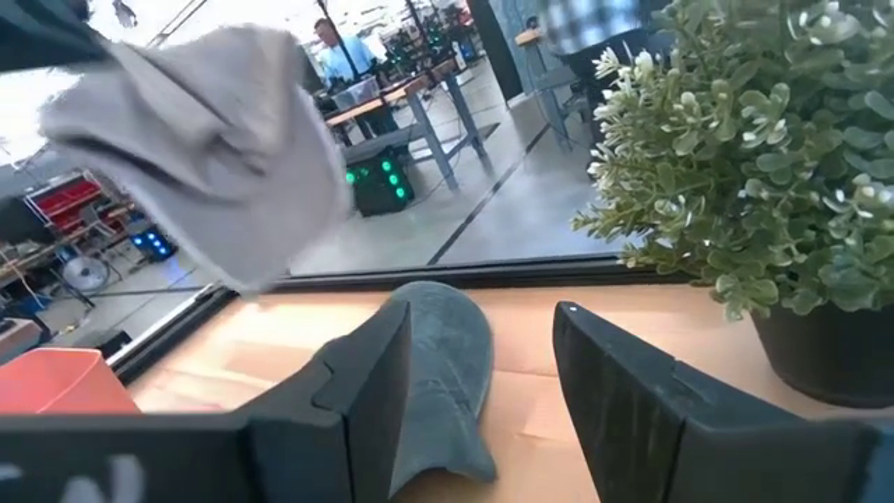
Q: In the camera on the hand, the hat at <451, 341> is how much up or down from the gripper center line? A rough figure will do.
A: Move 130 mm down.
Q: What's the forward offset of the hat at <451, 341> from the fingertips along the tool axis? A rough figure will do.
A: I'd say 202 mm.
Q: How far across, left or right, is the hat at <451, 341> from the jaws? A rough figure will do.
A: Around 6 mm to the left.
